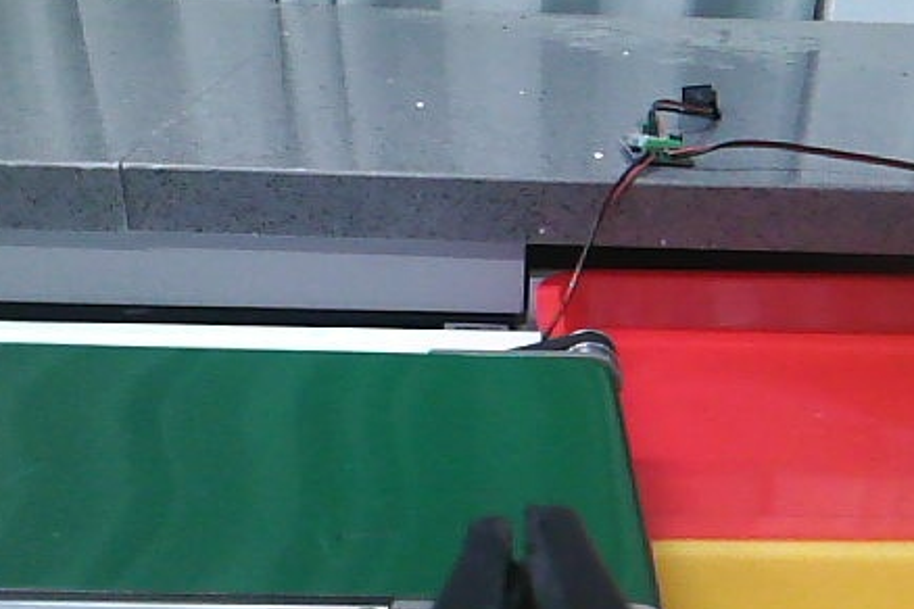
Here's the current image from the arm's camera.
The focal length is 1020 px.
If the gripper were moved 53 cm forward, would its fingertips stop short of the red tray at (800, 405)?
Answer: No.
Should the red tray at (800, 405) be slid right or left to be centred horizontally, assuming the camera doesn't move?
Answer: Left.
